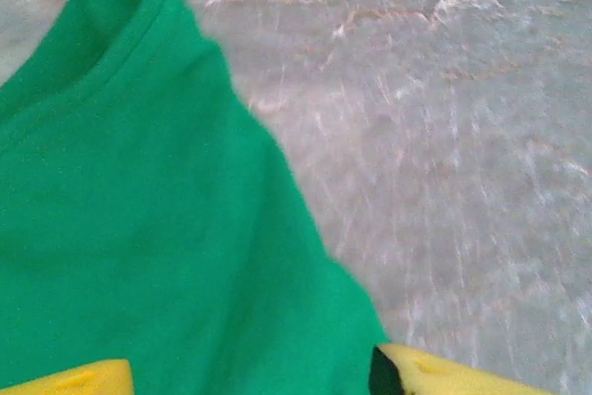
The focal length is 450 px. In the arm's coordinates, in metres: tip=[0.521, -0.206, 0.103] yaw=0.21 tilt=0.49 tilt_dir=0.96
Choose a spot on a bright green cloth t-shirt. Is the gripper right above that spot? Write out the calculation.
Bright green cloth t-shirt: pixel (116, 215)
Spot straight below the gripper: (173, 271)
Error right in the image ≈ -0.019 m
Error up in the image ≈ 0.022 m
Image right, in the arm's axes = (cos(yaw), sin(yaw)) = (cos(0.21), sin(0.21)) = (0.978, 0.208)
Image up, in the arm's axes = (-sin(yaw), cos(yaw)) = (-0.208, 0.978)
Move = error right × image right + error up × image up = -0.019 × (0.978, 0.208) + 0.022 × (-0.208, 0.978) = (-0.023, 0.018) m
Goal = tip + move = (0.521, -0.206) + (-0.023, 0.018) = (0.498, -0.188) m
Distance to move = √((-0.023)² + 0.018²) = 0.029 m
Lined up (within 0.02 m)? 0.029 ≥ 0.02, so no
